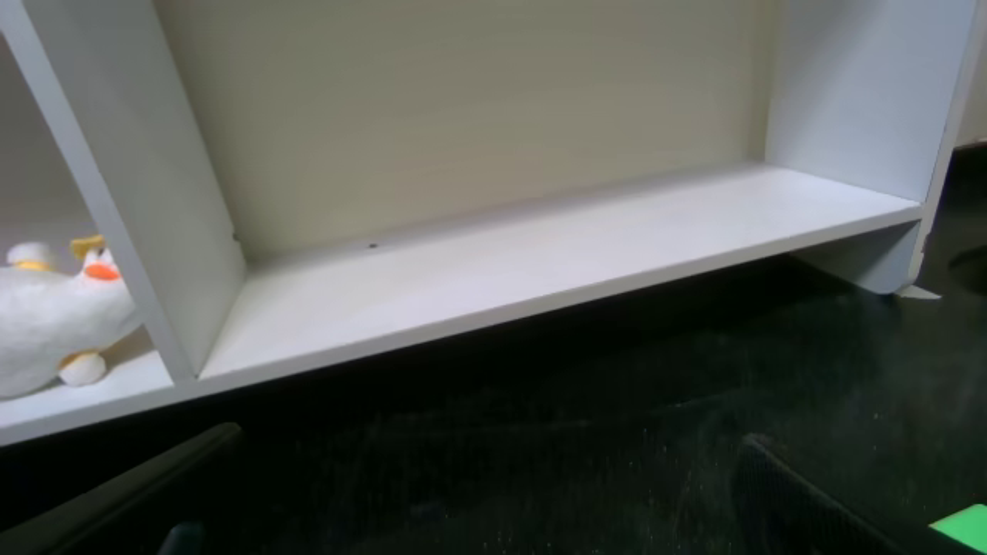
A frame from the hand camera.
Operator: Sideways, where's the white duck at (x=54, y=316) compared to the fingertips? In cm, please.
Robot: I'd say 26.6cm left.
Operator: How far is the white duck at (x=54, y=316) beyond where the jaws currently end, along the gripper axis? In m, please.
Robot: About 0.148m, forward only.
